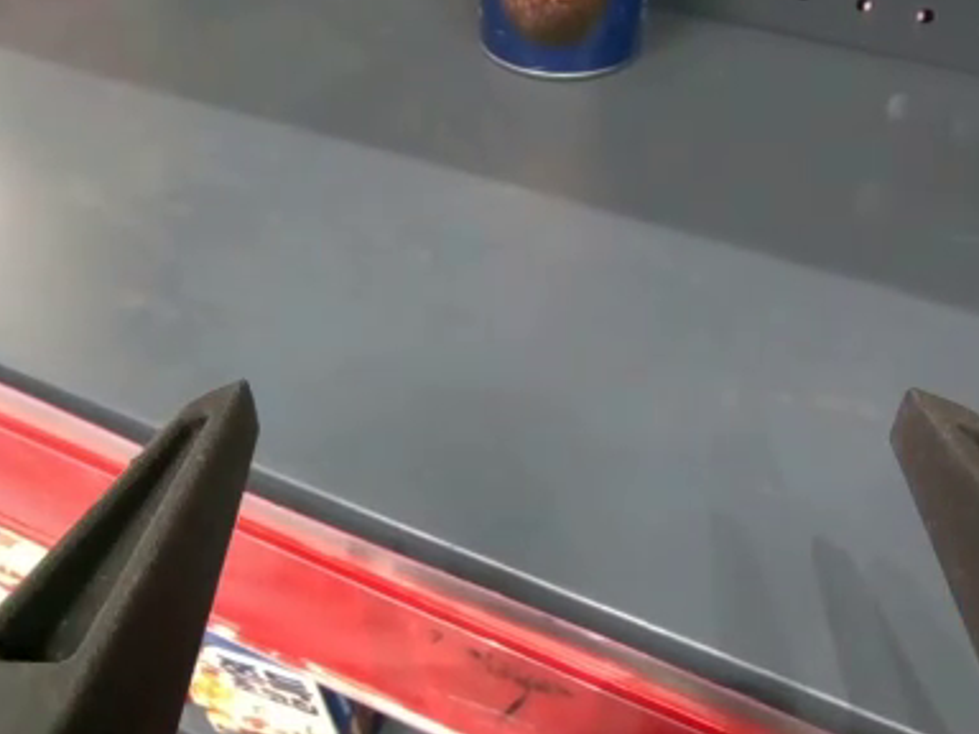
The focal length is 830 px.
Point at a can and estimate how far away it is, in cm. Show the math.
Position in the image: (557, 21)
Opposite edges: (480, 29), (638, 29)
Span in the image = 638 − 480 = 158 px
Real span ≈ 6.2 cm
Distance = focal length × real span / span in the image = 830 × 6.2 / 158 = 32.6 cm
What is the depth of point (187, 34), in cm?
33.6
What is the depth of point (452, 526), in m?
0.197
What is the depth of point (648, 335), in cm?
23.6
